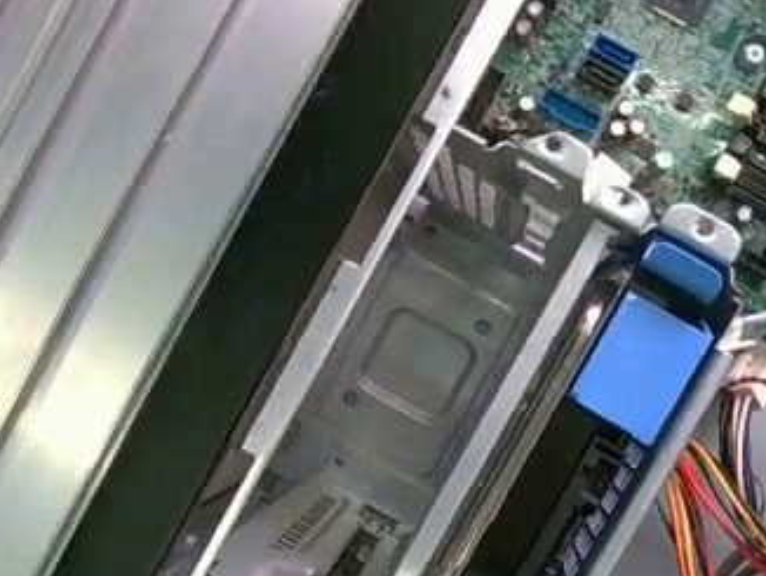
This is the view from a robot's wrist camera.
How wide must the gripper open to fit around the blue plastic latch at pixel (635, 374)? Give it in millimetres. Around 22 mm across.
